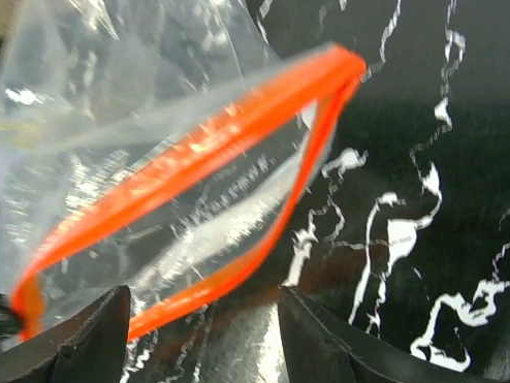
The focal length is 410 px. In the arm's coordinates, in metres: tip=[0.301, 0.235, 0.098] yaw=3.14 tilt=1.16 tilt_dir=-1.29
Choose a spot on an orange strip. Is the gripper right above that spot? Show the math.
Orange strip: at (115, 208)
Spot straight below the gripper: (289, 306)
Gap right in the picture: about -0.009 m
Gap up in the picture: about 0.026 m
Picture right, in the arm's axes = (cos(yaw), sin(yaw)) = (cos(3.14), sin(3.14)) = (-1.000, 0.002)
Picture up, in the arm's axes = (-sin(yaw), cos(yaw)) = (-0.002, -1.000)
Move = gap right * picture right + gap up * picture up = -0.009 * (-1.000, 0.002) + 0.026 * (-0.002, -1.000) = (0.009, -0.026) m
Target = tip + move = (0.301, 0.235) + (0.009, -0.026) = (0.310, 0.209) m
Distance to move = sqrt(0.009^2 + (-0.026)^2) = 0.028 m
Lined up (within 0.02 m)? 0.028 >= 0.02, so no
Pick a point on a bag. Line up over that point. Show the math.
Bag: at (115, 97)
Spot straight below the gripper: (289, 306)
Gap right in the picture: about -0.129 m
Gap up in the picture: about 0.164 m
Picture right, in the arm's axes = (cos(yaw), sin(yaw)) = (cos(3.14), sin(3.14)) = (-1.000, 0.002)
Picture up, in the arm's axes = (-sin(yaw), cos(yaw)) = (-0.002, -1.000)
Move = gap right * picture right + gap up * picture up = -0.129 * (-1.000, 0.002) + 0.164 * (-0.002, -1.000) = (0.129, -0.164) m
Target = tip + move = (0.301, 0.235) + (0.129, -0.164) = (0.430, 0.071) m
Distance to move = sqrt(0.129^2 + (-0.164)^2) = 0.209 m
Lined up already (within 0.02 m)? 0.209 >= 0.02, so no
